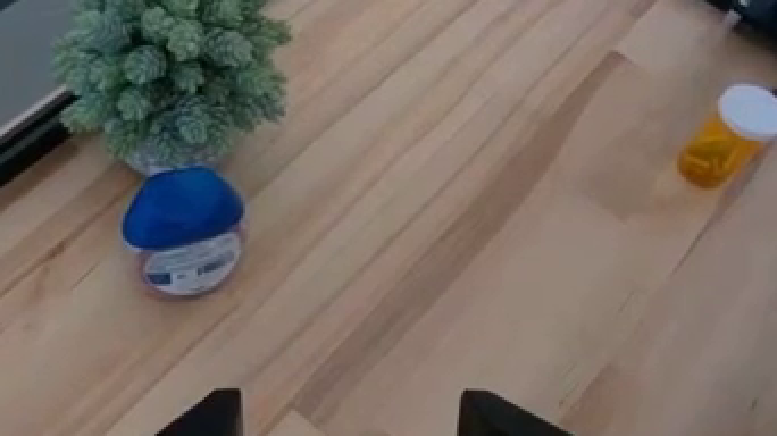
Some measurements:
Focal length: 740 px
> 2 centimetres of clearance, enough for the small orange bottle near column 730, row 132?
no
